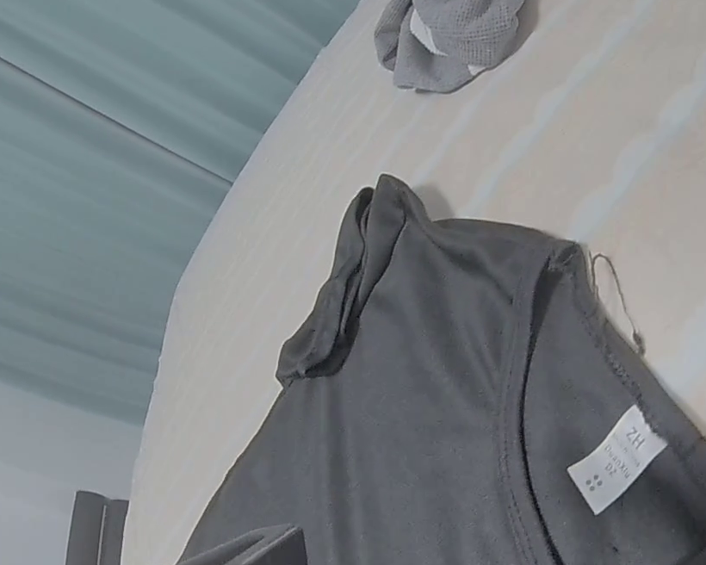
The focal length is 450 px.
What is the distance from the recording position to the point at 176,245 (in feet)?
6.308

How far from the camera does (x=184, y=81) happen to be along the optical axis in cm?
150.9

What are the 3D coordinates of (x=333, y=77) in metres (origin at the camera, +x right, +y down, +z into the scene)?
(-0.049, -0.372, 0.802)

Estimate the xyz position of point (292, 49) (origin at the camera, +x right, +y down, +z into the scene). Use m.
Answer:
(-0.235, -0.771, 1.457)

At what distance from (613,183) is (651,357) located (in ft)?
0.264

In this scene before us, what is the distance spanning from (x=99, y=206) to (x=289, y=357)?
1.799 metres

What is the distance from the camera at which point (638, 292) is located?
0.443 feet

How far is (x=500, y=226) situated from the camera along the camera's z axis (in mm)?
204

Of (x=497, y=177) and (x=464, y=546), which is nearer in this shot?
(x=464, y=546)

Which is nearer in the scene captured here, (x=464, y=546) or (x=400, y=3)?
(x=464, y=546)

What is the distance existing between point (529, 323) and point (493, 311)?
0.027 m

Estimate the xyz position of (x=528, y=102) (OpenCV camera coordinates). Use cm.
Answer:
(9.8, -10.8, 24.0)

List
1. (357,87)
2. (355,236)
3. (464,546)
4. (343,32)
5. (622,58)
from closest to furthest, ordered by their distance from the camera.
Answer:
(464,546) → (622,58) → (355,236) → (357,87) → (343,32)

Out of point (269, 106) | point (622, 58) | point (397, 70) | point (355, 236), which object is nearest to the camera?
point (622, 58)

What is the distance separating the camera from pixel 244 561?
0.252 ft

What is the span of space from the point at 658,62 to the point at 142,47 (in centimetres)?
167.8

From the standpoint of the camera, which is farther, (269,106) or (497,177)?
(269,106)

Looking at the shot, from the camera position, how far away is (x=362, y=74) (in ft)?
2.000

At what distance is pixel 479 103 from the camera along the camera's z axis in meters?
0.287

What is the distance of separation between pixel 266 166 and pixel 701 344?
935mm

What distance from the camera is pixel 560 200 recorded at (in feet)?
0.610

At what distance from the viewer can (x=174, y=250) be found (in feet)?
6.366

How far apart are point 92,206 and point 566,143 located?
1983mm
